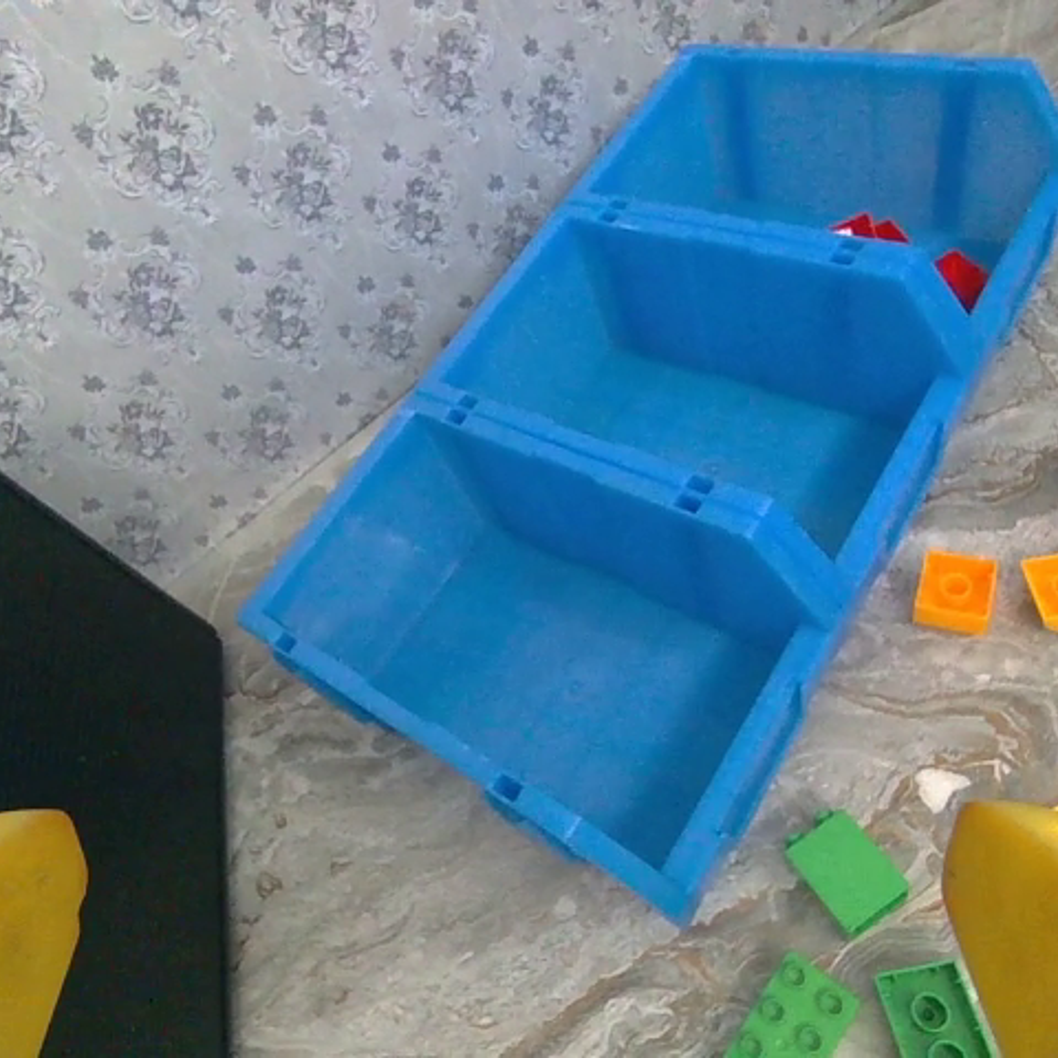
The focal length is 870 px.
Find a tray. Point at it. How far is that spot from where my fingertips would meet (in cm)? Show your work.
Where the fingertips would meet: pixel (508, 855), depth ≈ 9.3 cm
Tray: pixel (662, 497), depth ≈ 38.0 cm
Ahead = object depth − fingertip depth = 38.0 − 9.3 = 28.7 cm
Right of the fingertips ≈ 7.2 cm
Down from the fingertips ≈ -5.0 cm
Total distance = √(ahead² + right² + down²) = √(28.7² + 7.2² + (-5.0)²) = 30.0 cm
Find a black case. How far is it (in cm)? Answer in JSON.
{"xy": [1, 706], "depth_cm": 35.7}
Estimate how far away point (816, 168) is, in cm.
55.5
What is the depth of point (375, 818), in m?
0.468
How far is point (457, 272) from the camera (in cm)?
62.6
